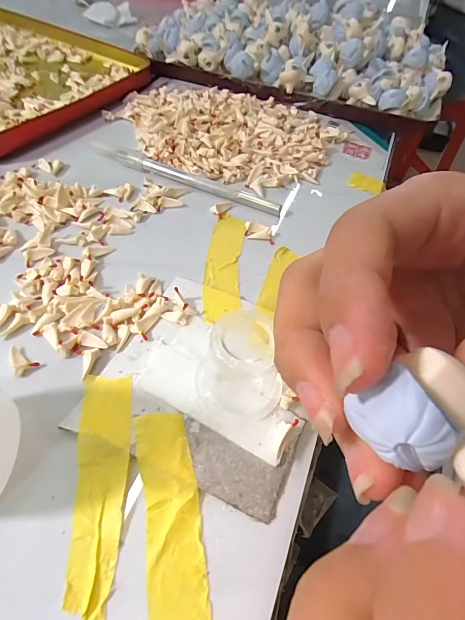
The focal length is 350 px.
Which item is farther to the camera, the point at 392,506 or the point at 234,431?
the point at 234,431

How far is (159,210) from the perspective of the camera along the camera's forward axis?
234 millimetres

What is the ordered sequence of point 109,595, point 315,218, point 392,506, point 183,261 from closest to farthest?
point 392,506
point 109,595
point 183,261
point 315,218

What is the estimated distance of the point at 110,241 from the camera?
0.21 metres

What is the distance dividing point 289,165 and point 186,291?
140mm

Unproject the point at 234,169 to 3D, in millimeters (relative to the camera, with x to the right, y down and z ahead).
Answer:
(1, -103, 261)

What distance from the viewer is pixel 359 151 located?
0.984ft

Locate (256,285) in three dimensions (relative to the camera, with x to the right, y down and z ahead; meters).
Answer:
(0.014, -0.014, 0.200)

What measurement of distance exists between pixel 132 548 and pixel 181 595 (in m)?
0.02

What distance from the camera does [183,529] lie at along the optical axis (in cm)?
12.4

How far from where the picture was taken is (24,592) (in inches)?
4.41

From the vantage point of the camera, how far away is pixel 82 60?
0.36 meters

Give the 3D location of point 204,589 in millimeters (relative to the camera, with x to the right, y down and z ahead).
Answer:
(-9, 93, 115)

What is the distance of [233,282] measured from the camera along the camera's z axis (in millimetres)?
199

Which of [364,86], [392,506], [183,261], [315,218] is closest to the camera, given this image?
[392,506]

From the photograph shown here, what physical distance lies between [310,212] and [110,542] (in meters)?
0.22

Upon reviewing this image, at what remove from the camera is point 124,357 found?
16.4cm

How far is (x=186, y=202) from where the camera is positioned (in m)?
0.24

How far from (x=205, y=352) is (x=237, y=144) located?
18.8 centimetres

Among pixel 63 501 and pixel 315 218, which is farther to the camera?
pixel 315 218

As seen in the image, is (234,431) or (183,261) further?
(183,261)

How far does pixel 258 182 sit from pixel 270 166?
2.3cm

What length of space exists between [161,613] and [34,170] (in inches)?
10.49
